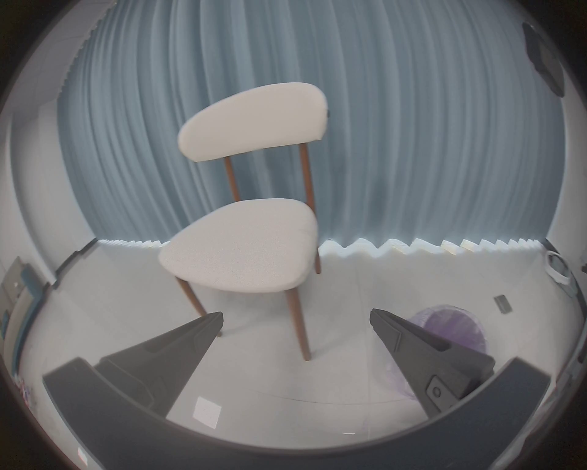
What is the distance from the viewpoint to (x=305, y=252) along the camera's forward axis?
0.935ft

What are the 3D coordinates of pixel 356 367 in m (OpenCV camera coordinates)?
(0.215, 0.449, 0.419)

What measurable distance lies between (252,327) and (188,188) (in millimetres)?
842

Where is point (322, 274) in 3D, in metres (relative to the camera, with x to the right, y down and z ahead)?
(0.148, 0.203, 0.798)

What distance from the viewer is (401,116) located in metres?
0.498

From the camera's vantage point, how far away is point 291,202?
489 millimetres

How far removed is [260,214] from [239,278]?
0.718 ft

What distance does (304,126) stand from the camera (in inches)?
14.07

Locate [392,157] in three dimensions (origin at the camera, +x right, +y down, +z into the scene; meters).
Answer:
(0.429, -0.338, 0.577)

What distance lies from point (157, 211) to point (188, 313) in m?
0.797

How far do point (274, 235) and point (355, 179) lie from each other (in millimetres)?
548

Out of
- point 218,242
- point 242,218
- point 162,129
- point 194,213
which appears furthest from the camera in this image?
point 194,213

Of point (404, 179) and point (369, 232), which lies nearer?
point (404, 179)

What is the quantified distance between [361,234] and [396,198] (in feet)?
0.969

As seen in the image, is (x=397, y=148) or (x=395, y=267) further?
(x=395, y=267)

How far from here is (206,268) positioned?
27.8 cm

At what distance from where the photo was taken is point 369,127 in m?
0.592

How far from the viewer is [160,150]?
2.252 feet

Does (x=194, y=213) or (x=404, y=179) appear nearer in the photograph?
(x=404, y=179)

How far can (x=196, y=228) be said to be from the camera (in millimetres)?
416

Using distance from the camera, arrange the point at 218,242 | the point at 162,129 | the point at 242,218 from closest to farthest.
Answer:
the point at 218,242, the point at 242,218, the point at 162,129

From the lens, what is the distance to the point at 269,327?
1.938 ft

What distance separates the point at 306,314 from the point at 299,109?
712 millimetres
